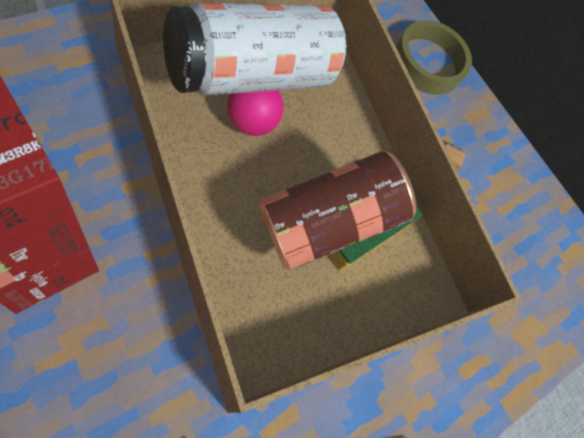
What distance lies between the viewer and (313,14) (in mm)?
419

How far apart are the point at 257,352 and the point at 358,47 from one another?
1.160 feet

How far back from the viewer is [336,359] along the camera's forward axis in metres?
0.44

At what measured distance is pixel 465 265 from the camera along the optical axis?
47.4 centimetres

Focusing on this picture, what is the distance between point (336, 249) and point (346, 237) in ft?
0.05

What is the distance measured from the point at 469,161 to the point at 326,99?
18.2 centimetres

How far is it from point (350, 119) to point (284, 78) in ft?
0.46

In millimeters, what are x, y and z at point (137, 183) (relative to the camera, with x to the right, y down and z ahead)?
(-146, -33, 454)

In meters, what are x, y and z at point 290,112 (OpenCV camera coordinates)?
(-0.002, -0.115, 0.523)

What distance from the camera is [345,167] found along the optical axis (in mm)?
410

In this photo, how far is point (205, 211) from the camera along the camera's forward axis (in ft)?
1.50

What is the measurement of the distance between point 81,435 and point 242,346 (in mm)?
141

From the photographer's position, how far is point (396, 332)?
0.46 meters

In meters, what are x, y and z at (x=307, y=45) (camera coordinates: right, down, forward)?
(0.013, -0.148, 0.411)

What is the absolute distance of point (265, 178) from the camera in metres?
0.49

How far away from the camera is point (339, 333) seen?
0.45m

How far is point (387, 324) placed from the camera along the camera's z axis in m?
0.46

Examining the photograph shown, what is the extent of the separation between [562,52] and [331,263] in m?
0.53
